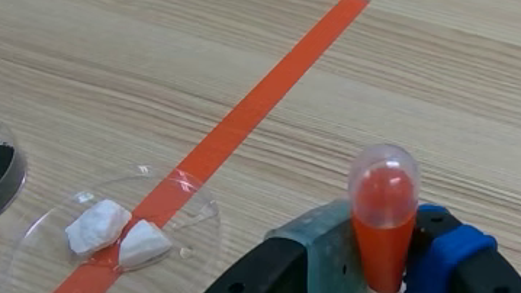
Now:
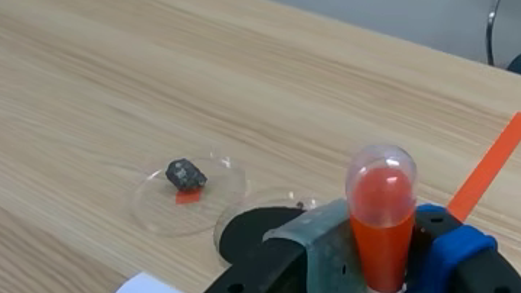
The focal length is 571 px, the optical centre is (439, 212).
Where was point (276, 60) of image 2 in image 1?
out of view
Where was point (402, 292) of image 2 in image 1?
on the gripper
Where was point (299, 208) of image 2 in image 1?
out of view
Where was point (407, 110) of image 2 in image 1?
[187, 0]
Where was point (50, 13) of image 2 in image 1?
out of view
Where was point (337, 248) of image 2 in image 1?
on the gripper
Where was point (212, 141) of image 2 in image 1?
out of view
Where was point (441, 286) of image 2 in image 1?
on the gripper
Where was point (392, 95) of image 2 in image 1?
out of view
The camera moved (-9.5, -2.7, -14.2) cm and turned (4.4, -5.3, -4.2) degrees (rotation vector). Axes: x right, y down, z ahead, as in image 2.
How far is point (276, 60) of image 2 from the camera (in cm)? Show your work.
Same point in image 1: out of view, so can't triangulate
Depth ≈ 61.0 cm
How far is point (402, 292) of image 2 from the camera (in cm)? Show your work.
Same point in image 1: it moves with the camera, so can't triangulate
Depth ≈ 12.0 cm
